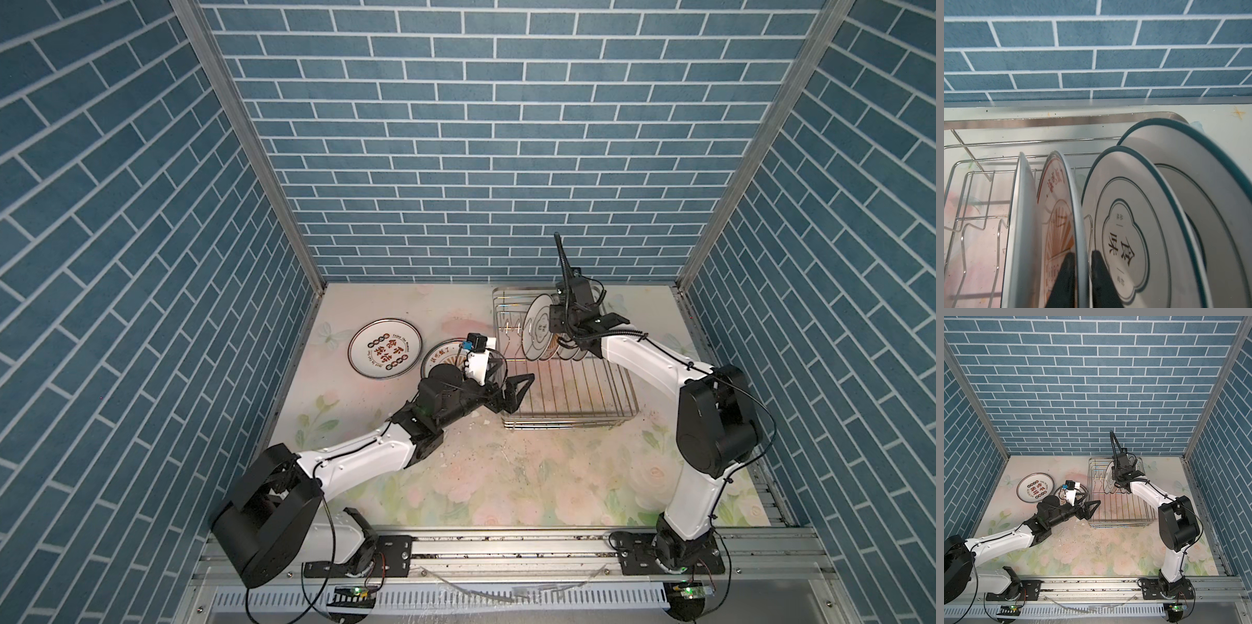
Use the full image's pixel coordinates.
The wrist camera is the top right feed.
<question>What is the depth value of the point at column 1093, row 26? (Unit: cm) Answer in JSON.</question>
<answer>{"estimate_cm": 26.8}</answer>
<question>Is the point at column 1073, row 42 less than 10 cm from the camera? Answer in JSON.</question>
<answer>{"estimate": false}</answer>
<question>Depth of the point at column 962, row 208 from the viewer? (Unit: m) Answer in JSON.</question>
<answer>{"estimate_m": 0.240}</answer>
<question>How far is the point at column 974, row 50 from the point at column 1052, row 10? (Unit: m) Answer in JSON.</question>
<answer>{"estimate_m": 0.143}</answer>
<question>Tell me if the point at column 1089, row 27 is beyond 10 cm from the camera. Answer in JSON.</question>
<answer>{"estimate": true}</answer>
